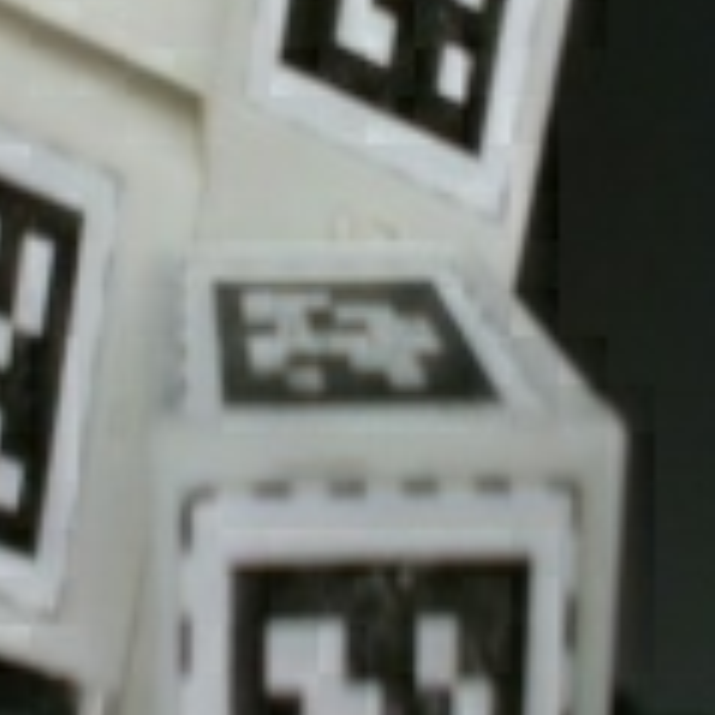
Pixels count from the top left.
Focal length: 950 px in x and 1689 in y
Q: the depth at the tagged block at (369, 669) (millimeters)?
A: Roughly 67 mm.
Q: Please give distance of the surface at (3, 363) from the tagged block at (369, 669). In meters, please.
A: Roughly 0.045 m.
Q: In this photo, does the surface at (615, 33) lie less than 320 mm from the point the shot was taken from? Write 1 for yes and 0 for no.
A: 1
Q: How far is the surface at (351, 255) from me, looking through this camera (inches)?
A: Roughly 3.7 in.
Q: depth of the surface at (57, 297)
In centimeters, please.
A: Roughly 9.2 cm.
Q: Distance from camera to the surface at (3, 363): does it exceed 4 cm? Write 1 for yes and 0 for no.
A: 1
